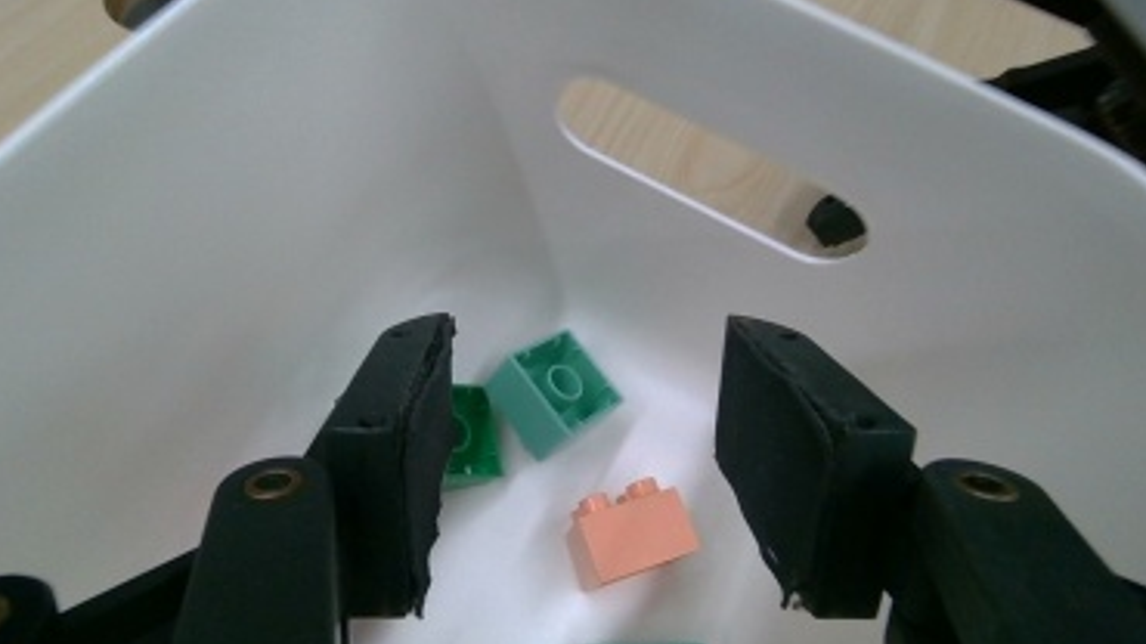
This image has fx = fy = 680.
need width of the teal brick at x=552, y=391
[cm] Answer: roughly 3.4 cm
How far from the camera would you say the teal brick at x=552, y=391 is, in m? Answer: roughly 0.215 m
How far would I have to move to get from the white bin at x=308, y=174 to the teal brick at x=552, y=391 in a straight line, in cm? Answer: roughly 9.8 cm
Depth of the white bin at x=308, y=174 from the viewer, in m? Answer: roughly 0.166 m
